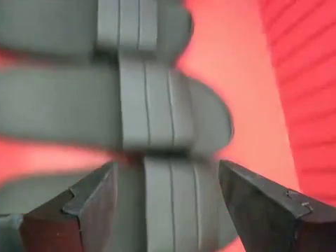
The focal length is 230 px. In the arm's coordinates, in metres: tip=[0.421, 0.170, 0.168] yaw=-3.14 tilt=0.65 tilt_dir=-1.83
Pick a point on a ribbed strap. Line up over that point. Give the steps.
Ribbed strap: at (164, 141)
Going straight down, the gripper lands at: (132, 182)
Gap right in the picture ~ 0.026 m
Gap up in the picture ~ 0.038 m
Picture right, in the arm's axes = (cos(yaw), sin(yaw)) = (cos(-3.14), sin(-3.14)) = (-1.000, -0.002)
Picture up, in the arm's axes = (-sin(yaw), cos(yaw)) = (0.002, -1.000)
Move = gap right * picture right + gap up * picture up = 0.026 * (-1.000, -0.002) + 0.038 * (0.002, -1.000) = (-0.026, -0.038) m
New position = tip + move = (0.421, 0.170) + (-0.026, -0.038) = (0.395, 0.132) m
Distance to move = sqrt((-0.026)**2 + (-0.038)**2) = 0.046 m
Already lined up (within 0.02 m)? 0.046 >= 0.02, so no
